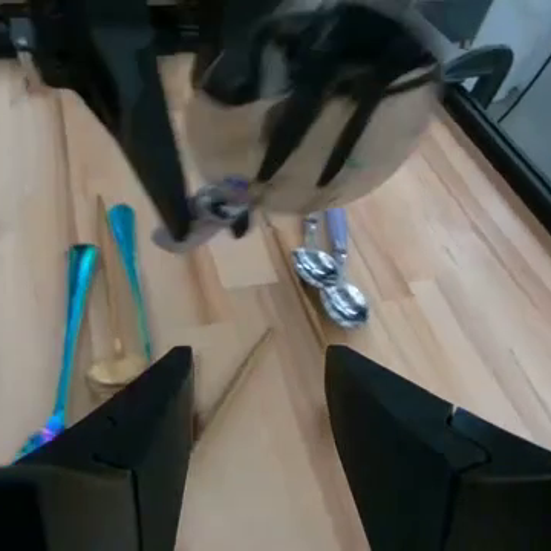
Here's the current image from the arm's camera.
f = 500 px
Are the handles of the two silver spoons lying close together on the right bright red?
No, the handles of those two silver spoons look purple, not red.

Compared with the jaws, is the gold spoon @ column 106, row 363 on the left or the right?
left

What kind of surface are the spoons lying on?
A light wooden tabletop

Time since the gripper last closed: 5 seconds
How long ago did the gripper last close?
5 seconds

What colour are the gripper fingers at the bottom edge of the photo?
Black

